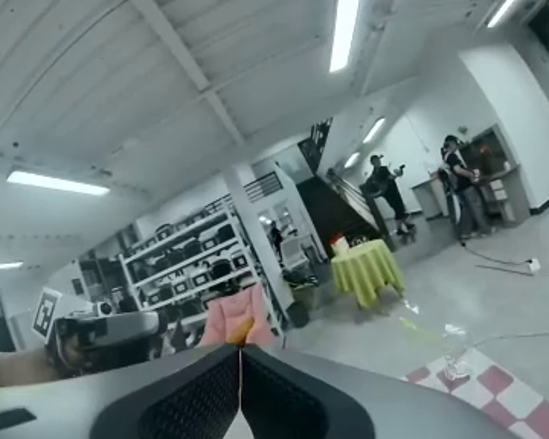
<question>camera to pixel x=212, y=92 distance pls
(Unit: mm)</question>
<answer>1974</answer>
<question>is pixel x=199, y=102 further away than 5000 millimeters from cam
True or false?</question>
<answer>False</answer>
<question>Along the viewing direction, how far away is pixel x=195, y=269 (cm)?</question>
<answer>313.3</answer>
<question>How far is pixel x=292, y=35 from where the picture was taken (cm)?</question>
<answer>191.5</answer>
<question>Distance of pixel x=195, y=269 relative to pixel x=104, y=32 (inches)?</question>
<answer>113.0</answer>
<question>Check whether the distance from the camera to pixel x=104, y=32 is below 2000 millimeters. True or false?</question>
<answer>True</answer>
